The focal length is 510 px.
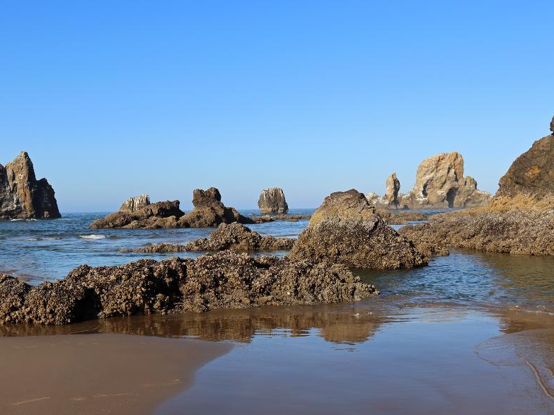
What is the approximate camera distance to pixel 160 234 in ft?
122

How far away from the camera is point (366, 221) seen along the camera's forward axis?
14.9 metres

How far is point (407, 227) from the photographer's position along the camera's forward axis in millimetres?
25526

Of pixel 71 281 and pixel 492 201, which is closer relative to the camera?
pixel 71 281

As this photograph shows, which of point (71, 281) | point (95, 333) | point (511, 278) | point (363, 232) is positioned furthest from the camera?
point (363, 232)

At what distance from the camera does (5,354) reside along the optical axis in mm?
5428

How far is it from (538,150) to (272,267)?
16.8m

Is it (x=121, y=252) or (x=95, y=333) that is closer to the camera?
(x=95, y=333)

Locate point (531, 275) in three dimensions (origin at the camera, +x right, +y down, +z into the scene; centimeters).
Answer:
(605, 162, 1210)

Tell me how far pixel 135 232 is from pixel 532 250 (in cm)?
3020

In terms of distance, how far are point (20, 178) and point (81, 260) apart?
65.8 m

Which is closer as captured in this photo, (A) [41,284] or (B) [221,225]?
(A) [41,284]

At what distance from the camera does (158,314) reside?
8.41 m

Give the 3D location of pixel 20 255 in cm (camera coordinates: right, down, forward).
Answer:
(-1033, 194, 2044)

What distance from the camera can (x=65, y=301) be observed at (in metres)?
7.86

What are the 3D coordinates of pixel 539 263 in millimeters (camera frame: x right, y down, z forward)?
(7389, 1577, 14316)

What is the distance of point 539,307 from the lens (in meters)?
8.45

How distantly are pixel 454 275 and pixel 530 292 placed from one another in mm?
2550

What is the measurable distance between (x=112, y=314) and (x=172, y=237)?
24917 mm

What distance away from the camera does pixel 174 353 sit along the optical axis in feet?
18.4

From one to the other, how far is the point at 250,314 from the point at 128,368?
3499mm

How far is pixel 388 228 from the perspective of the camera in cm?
1492

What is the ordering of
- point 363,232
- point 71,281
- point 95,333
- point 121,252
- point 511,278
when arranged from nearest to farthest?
point 95,333 < point 71,281 < point 511,278 < point 363,232 < point 121,252
